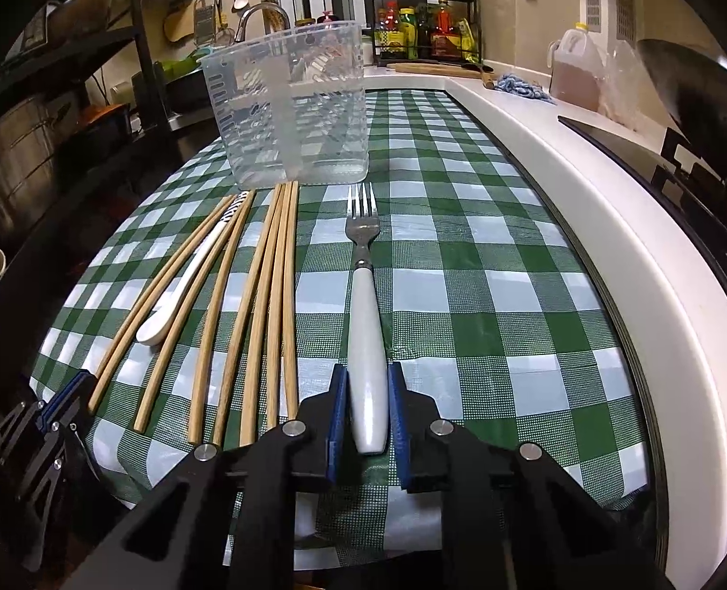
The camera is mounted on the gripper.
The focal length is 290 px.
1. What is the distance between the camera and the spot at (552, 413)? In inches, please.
Approximately 4.2 inches.
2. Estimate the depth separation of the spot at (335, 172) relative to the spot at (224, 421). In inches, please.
The spot at (335, 172) is farther by 5.5 inches.
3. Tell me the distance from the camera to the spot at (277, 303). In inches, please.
I'd estimate 6.4 inches.
